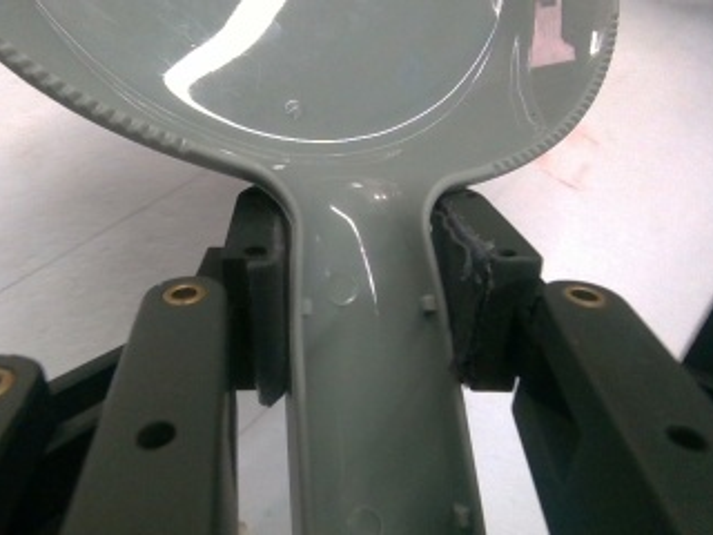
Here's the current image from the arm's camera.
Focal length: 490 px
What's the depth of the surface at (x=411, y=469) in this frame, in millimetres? ~83 millimetres
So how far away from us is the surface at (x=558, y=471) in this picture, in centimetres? ~7.3 centimetres
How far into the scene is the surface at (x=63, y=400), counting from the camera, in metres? ~0.067 metres
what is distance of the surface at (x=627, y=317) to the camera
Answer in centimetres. ~7.7 centimetres
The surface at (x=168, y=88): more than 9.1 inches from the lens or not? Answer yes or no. no
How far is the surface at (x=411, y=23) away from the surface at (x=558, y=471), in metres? ~0.116 metres
